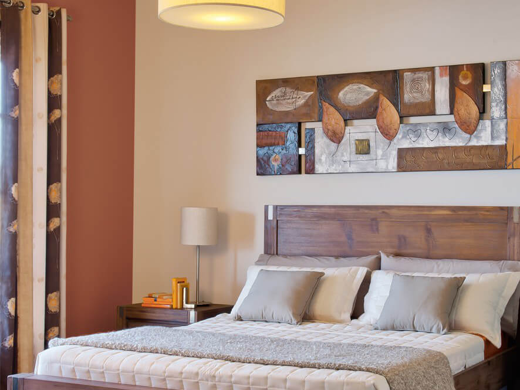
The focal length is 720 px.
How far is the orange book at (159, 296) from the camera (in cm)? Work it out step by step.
Endpoints: (147, 295), (171, 296)
Real size ≈ 16.9 cm
Size in the image = √((171 − 147)² + (296 − 295)²) = 24 px
Depth = focal length × real size / size in the image = 720 × 16.9 / 24 = 507.0 cm
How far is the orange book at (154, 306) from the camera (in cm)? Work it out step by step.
Endpoints: (141, 305), (172, 306)
Real size ≈ 21.2 cm
Size in the image = √((172 − 141)² + (306 − 305)²) = 31 px
Depth = focal length × real size / size in the image = 720 × 21.2 / 31 = 492.4 cm
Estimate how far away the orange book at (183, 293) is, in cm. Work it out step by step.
Endpoints: (183, 282), (183, 308)
Real size ≈ 17.2 cm
Size in the image = 308 − 282 = 26 px
Depth = focal length × real size / size in the image = 720 × 17.2 / 26 = 476.3 cm
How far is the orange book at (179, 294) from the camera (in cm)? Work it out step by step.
Endpoints: (179, 277), (179, 308)
Real size ≈ 21.4 cm
Size in the image = 308 − 277 = 31 px
Depth = focal length × real size / size in the image = 720 × 21.4 / 31 = 497.0 cm
